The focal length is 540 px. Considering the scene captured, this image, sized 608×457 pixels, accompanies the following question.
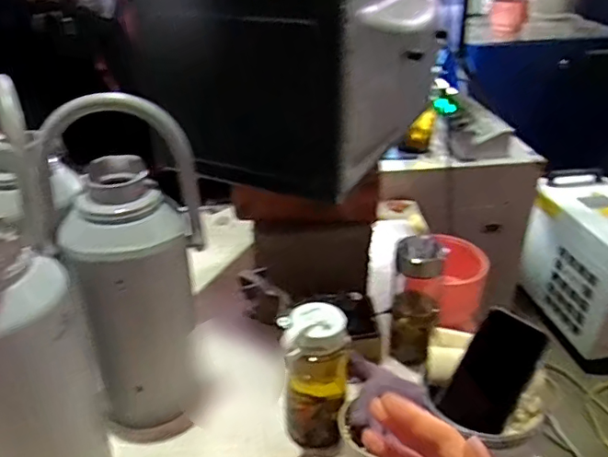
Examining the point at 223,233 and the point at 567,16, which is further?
the point at 567,16

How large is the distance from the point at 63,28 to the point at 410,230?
42.55 inches

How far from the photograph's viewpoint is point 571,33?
2.39 meters

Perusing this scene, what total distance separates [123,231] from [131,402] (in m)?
0.24

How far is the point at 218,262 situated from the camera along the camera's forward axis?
1.13 m

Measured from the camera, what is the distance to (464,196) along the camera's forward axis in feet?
4.91

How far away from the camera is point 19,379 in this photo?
55.3cm

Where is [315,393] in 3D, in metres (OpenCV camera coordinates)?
(0.015, 0.213, 0.702)

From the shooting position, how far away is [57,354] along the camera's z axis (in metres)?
0.57

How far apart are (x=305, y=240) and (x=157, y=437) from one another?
1.166ft

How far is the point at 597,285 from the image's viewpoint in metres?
1.74

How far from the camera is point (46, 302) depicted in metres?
0.56

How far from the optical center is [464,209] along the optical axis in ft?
5.02

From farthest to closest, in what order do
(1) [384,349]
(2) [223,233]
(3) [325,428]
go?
(2) [223,233] → (1) [384,349] → (3) [325,428]

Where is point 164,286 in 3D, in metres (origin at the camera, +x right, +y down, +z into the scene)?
(-0.187, 0.077, 0.719)

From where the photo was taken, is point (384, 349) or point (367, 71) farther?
point (384, 349)

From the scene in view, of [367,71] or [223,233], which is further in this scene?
[223,233]

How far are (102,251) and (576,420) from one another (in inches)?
58.42

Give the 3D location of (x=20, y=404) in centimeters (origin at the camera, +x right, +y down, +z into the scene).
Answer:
(-30.3, 18.9, 56.9)

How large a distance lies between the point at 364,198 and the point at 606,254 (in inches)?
46.64

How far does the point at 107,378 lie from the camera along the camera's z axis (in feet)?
2.40

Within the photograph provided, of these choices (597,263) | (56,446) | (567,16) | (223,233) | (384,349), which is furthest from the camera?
(567,16)

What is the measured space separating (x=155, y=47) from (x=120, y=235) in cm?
29.7
